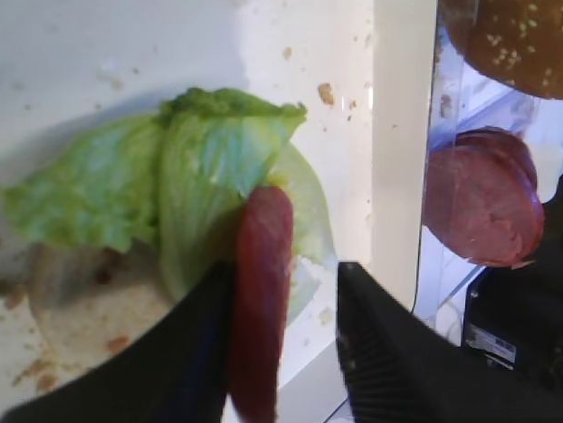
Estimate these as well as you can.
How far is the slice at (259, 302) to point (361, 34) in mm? 126 mm
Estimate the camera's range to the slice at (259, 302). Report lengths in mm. 104 mm
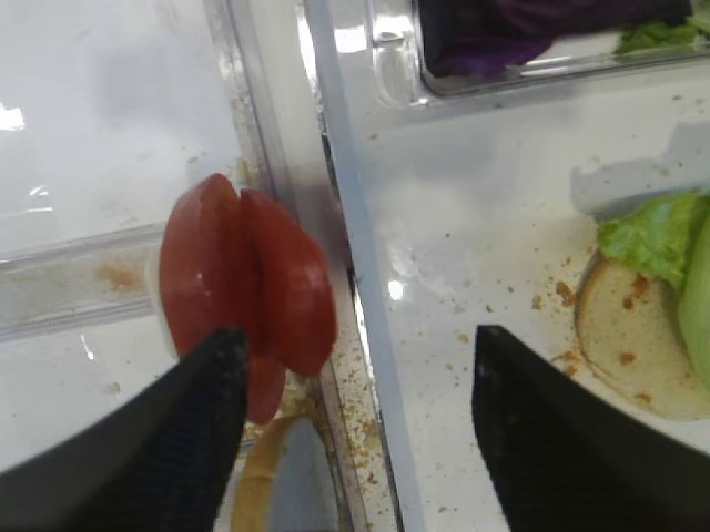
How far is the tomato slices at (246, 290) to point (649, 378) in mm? 166 mm
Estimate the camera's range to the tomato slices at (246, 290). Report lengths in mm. 167 mm
